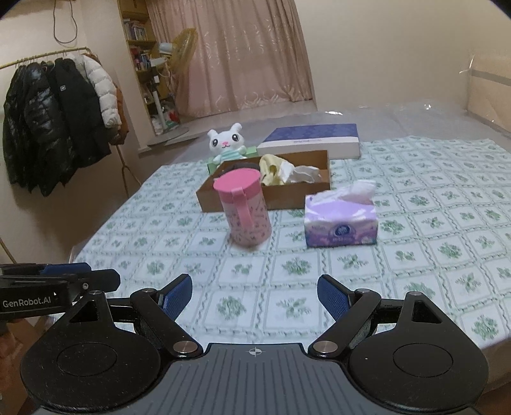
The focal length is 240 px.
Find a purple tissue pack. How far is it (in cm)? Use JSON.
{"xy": [332, 222], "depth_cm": 40.3}
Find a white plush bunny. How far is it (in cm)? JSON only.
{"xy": [226, 144], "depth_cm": 79.1}
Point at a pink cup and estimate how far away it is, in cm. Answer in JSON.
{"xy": [240, 192], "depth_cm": 42.0}
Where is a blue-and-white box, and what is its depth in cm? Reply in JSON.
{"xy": [338, 139], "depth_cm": 73.6}
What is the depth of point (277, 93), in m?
2.10
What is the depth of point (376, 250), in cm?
39.3
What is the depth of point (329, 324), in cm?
30.6
